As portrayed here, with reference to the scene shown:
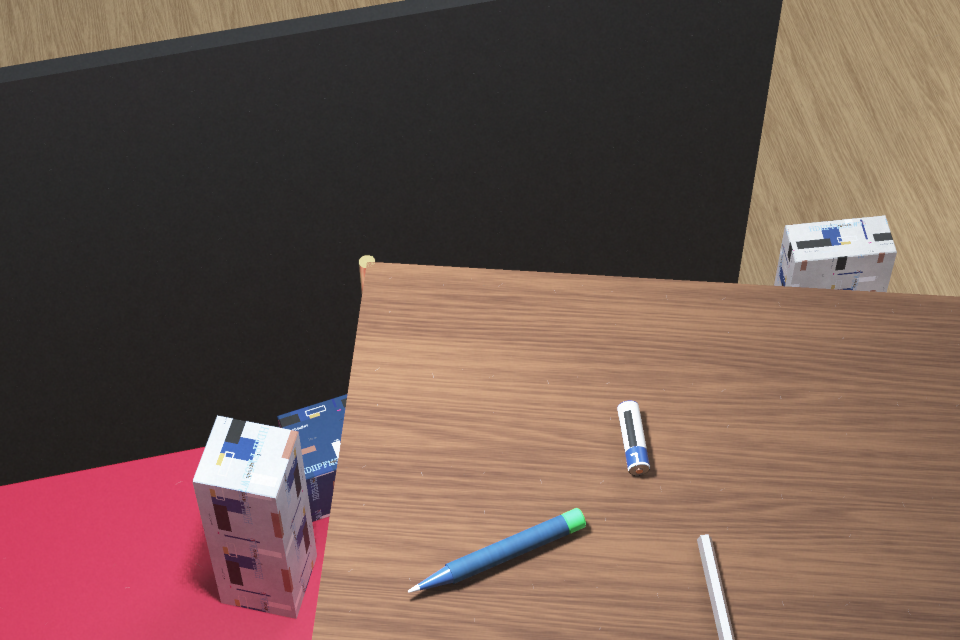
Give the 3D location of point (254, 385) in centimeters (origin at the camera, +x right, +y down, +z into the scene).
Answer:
(-26.2, 7.6, 229.0)

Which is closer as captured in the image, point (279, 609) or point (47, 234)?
point (279, 609)

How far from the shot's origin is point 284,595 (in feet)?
5.313

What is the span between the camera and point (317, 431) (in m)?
1.677

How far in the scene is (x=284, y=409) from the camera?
2343 millimetres

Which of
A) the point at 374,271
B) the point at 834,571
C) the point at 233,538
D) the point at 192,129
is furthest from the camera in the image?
the point at 192,129

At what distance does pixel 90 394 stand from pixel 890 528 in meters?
1.206

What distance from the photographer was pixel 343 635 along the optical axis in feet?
3.980

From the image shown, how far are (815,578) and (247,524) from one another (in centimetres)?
49.5

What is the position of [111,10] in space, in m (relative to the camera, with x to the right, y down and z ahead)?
(-0.613, -0.515, 3.274)

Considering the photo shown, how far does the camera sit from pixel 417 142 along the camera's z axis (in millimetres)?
2018

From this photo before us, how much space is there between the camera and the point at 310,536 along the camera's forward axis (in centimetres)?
164.3

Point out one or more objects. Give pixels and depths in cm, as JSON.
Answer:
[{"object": "battery", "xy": [633, 438], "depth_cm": 128.0}, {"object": "box", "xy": [256, 515], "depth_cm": 152.2}]

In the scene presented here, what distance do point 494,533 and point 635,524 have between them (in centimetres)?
9.0

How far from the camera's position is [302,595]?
165.5 centimetres

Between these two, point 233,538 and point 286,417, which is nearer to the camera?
point 233,538

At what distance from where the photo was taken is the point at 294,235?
2091 mm

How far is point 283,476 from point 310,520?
13.4 cm
